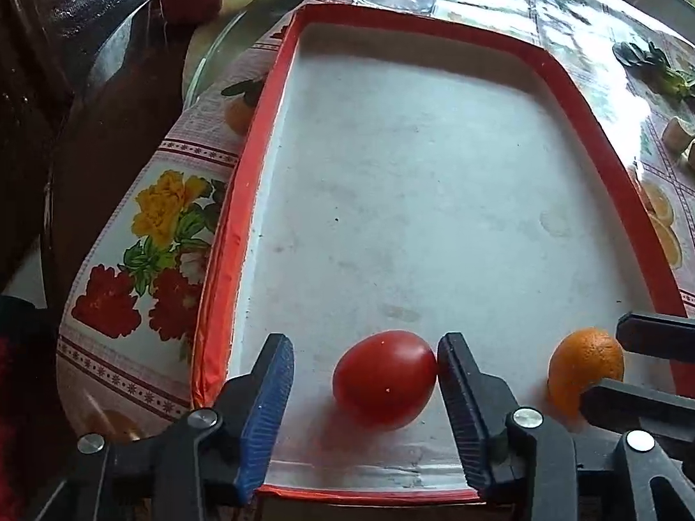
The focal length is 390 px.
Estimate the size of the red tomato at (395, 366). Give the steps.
Physical size ≈ 3.3 cm
Edge pixels: (353, 417), (420, 337)
Size in the image = sqrt((420 - 353)^2 + (417 - 337)^2) = 104 px
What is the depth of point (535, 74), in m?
0.284
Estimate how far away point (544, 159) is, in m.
0.231
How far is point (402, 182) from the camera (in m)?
0.199
